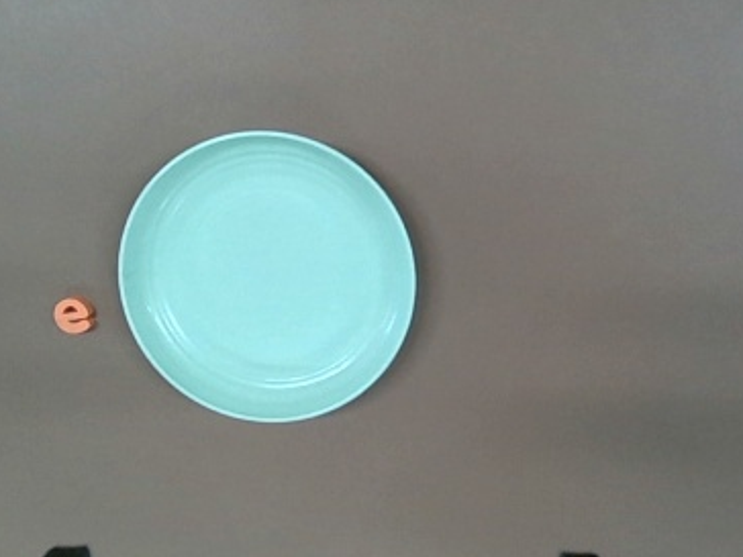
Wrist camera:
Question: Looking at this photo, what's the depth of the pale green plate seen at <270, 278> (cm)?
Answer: 54.2 cm

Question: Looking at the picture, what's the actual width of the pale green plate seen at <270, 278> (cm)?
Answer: 19.9 cm

